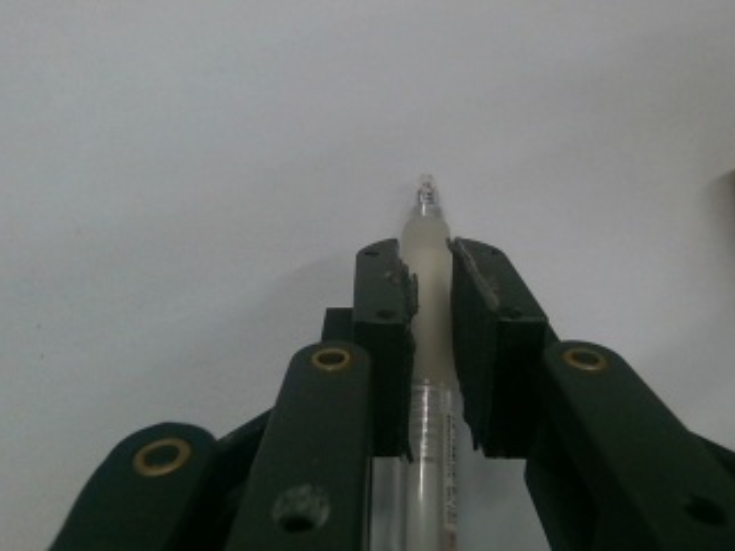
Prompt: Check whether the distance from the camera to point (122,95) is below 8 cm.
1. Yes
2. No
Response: 2

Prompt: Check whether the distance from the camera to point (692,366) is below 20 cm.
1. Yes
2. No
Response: 1

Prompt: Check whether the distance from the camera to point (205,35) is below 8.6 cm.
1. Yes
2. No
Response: 2

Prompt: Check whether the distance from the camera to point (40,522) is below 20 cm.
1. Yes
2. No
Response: 1

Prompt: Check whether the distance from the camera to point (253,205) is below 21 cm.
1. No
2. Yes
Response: 2

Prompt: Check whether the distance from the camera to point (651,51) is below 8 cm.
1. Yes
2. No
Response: 2

